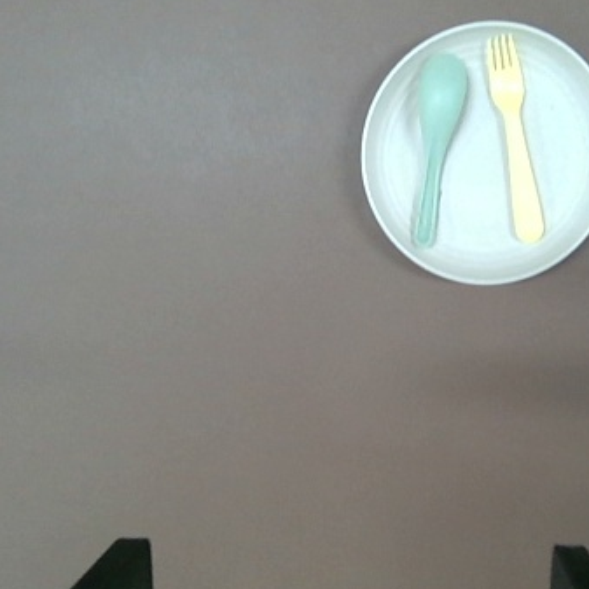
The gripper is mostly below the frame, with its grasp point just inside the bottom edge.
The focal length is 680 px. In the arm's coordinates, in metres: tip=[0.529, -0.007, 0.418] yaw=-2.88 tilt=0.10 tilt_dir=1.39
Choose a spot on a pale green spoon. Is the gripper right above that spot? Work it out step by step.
Pale green spoon: pixel (443, 74)
Going straight down, the gripper lands at: (404, 312)
Offset right in the picture ≈ 0.034 m
Offset up in the picture ≈ 0.189 m
Picture right, in the arm's axes = (cos(yaw), sin(yaw)) = (cos(-2.88), sin(-2.88)) = (-0.966, -0.259)
Picture up, in the arm's axes = (-sin(yaw), cos(yaw)) = (0.259, -0.966)
Move = offset right · picture right + offset up · picture up = 0.034 · (-0.966, -0.259) + 0.189 · (0.259, -0.966) = (0.016, -0.191) m
Target = tip + move = (0.529, -0.007) + (0.016, -0.191) = (0.545, -0.198) m
Length of the move = √(0.016² + (-0.191)²) = 0.192 m
Lined up (within 0.02 m)? 0.192 ≥ 0.02, so no
